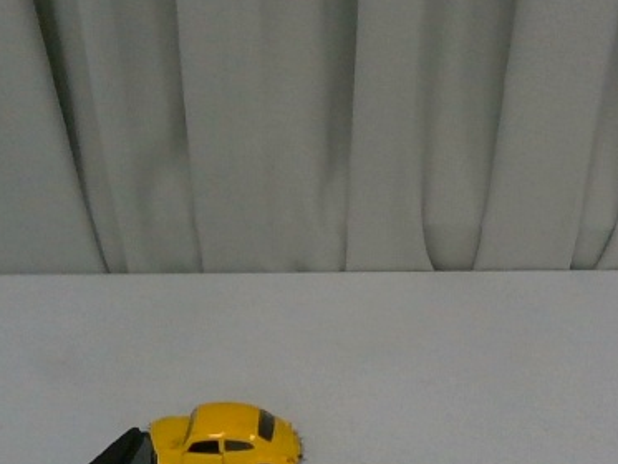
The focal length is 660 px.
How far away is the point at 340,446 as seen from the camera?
452mm

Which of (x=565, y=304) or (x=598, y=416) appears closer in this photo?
(x=598, y=416)

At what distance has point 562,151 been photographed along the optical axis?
573 millimetres

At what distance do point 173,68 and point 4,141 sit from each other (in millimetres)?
163

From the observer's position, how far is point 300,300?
0.649 m

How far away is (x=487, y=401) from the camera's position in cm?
49.3

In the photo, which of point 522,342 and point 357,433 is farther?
point 522,342

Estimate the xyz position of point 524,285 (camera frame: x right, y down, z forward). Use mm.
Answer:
(220, 55, 662)

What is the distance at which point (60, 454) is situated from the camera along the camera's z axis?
1.495 feet

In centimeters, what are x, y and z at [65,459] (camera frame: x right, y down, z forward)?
(-16.8, 15.7, 45.0)

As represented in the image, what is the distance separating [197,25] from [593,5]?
30.7cm

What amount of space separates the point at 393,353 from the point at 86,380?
25.6cm

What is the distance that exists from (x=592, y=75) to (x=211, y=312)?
0.396 metres

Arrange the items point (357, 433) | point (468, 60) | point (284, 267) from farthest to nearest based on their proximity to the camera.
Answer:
point (284, 267)
point (468, 60)
point (357, 433)

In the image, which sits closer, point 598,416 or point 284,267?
point 598,416

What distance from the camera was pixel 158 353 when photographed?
1.878 ft

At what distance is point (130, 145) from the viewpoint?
59.3 cm

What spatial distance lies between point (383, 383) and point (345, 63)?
266mm

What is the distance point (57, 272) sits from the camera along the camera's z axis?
654 mm

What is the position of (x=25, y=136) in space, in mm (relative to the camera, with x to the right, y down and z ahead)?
(-245, -82, 589)

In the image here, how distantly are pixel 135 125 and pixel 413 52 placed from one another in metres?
0.245

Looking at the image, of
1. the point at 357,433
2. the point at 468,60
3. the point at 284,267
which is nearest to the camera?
the point at 357,433

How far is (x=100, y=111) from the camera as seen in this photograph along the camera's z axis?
1.882 ft
